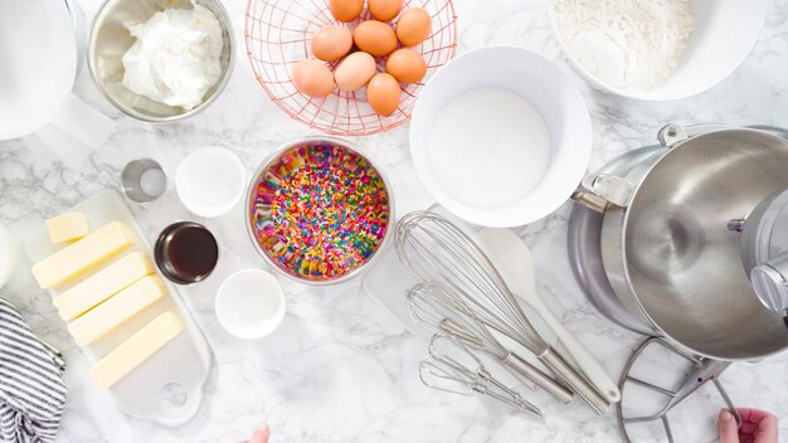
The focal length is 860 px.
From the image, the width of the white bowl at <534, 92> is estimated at 7 in.
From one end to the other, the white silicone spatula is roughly 10 in.
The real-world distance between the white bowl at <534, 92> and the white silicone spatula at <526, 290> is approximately 9 in.
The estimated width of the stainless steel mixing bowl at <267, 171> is 7 in.
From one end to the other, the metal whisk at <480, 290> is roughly 13 in.
